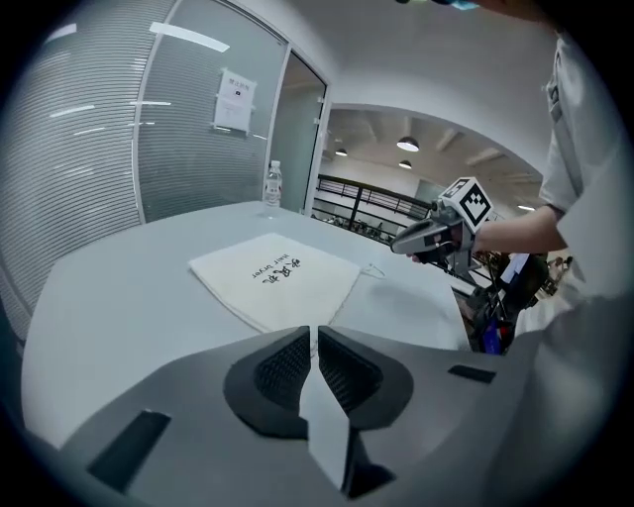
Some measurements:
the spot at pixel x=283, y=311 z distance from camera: 212 mm
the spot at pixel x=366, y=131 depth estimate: 3638 mm
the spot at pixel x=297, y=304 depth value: 229 mm
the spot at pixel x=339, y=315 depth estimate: 235 mm
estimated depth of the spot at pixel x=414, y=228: 272 mm
